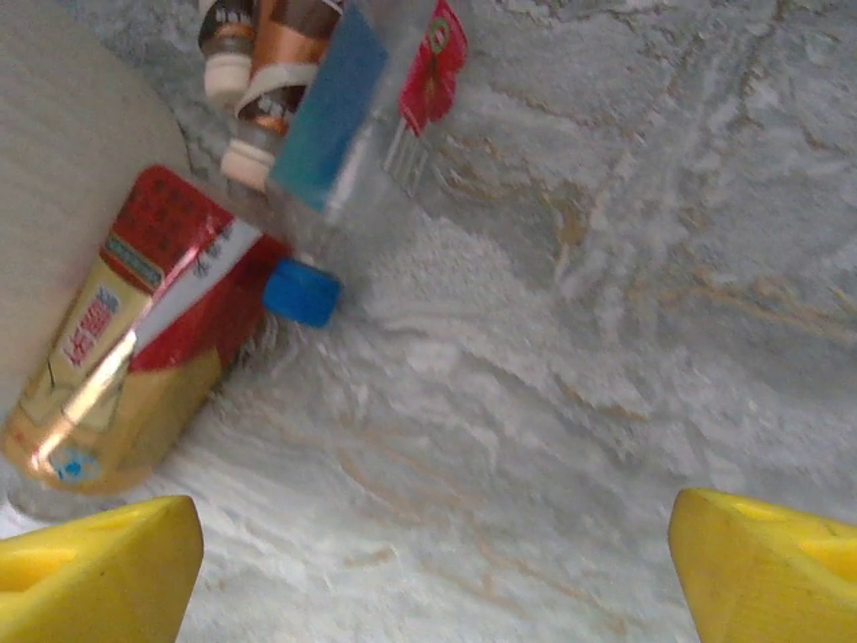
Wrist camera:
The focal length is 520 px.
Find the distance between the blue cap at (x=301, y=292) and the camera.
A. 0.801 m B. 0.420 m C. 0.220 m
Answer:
C
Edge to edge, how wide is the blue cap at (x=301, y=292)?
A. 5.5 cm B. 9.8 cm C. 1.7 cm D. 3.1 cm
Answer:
D
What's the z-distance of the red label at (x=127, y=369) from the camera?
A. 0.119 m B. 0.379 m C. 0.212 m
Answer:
C
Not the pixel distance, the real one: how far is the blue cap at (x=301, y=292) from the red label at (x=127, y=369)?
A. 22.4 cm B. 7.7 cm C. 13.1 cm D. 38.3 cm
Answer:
B
